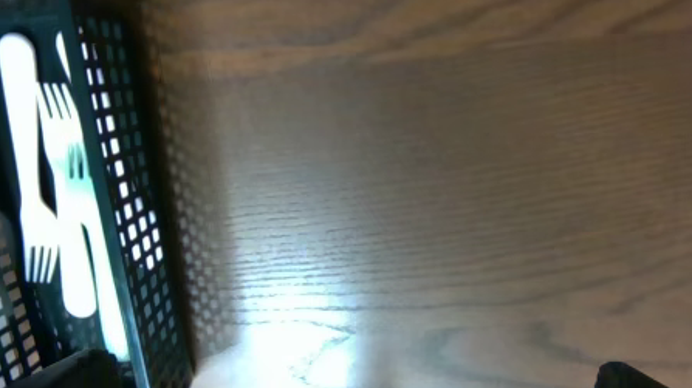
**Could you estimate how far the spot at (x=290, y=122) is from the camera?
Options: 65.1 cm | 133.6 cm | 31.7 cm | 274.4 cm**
31.7 cm

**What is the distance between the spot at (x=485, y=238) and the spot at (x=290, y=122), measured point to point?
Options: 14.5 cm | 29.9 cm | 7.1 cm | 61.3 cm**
14.5 cm

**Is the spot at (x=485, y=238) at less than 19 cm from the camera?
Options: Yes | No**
No

